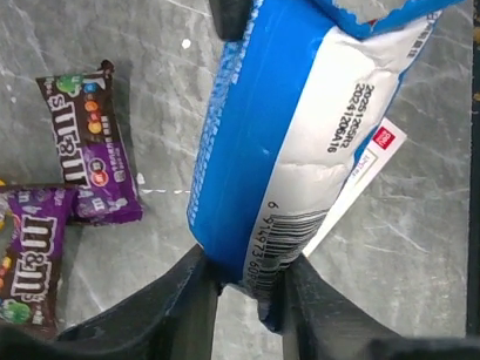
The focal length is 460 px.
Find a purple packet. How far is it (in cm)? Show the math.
Position in the image: (90, 151)
Edge pixels: (75, 74), (114, 223)
Size in the image = √((114 - 75)² + (223 - 74)²) = 154 px
Real size ≈ 11.4 cm
Depth = focal length · real size / size in the image = 460 · 11.4 / 154 = 34.1 cm
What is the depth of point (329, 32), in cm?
8.4
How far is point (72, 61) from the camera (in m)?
0.36
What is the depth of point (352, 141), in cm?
9.7
